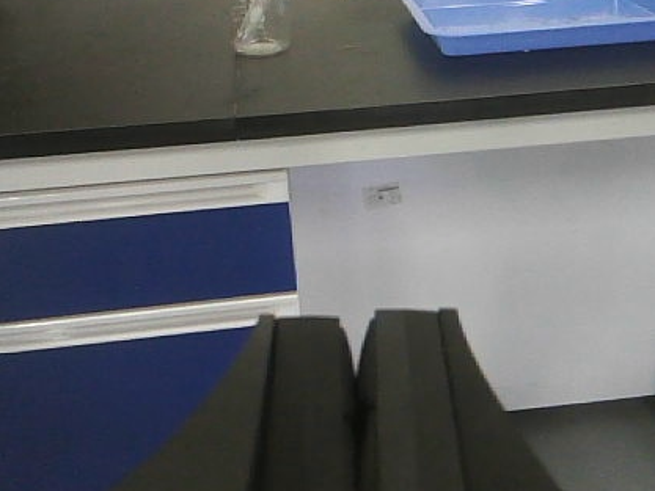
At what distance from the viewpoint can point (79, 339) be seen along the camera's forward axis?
839mm

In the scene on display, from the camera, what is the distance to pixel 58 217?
2.543 ft

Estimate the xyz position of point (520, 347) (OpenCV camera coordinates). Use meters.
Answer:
(0.331, 0.173, 1.344)

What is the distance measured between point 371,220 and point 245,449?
3.673 feet

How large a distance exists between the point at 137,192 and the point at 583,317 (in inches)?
33.48

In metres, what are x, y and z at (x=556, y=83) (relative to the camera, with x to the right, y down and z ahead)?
(0.225, -0.158, 0.743)

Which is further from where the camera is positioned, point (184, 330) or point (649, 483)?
point (649, 483)

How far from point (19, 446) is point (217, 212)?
352mm

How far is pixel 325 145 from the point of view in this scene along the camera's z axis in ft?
2.450

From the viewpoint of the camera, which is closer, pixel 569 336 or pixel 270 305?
pixel 270 305

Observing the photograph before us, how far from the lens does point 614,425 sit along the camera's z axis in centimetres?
137.4

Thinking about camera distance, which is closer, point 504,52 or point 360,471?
point 360,471

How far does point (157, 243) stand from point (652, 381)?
99.9cm

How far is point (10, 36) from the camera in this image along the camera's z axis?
101.9cm

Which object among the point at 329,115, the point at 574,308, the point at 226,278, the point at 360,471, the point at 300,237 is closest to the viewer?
the point at 360,471

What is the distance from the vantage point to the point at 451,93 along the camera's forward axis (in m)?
0.739

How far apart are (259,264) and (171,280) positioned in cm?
9.1

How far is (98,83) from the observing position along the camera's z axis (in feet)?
2.711

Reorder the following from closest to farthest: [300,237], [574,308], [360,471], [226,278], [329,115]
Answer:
[360,471] < [329,115] < [226,278] < [300,237] < [574,308]

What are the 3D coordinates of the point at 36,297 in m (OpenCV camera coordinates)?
(-0.292, 0.051, 0.814)

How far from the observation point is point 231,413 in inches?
3.67

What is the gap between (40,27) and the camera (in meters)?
1.054
